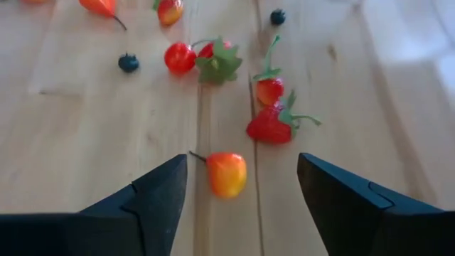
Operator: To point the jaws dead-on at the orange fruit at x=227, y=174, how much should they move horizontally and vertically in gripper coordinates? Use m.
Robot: Left by 0.01 m, then down by 0.02 m.
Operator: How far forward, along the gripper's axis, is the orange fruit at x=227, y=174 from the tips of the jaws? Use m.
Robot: 0.03 m.
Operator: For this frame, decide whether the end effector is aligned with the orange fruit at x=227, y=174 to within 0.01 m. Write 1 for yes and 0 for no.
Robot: 0
